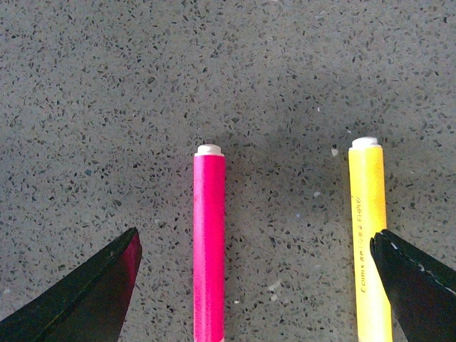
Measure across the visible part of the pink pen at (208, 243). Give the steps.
True size: about 1.5 cm
Endpoints: (194, 243), (224, 243)
Size in the image = 224 - 194 = 30 px
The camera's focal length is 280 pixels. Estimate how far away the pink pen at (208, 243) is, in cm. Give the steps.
Depth = focal length * true size / size in the image = 280 * 1.5 / 30 = 14.0 cm
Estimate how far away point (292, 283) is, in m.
0.141
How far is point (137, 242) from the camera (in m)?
0.099
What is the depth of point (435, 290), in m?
0.072
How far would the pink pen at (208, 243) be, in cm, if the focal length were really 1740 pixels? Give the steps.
Depth = focal length * true size / size in the image = 1740 * 1.5 / 30 = 87.0 cm
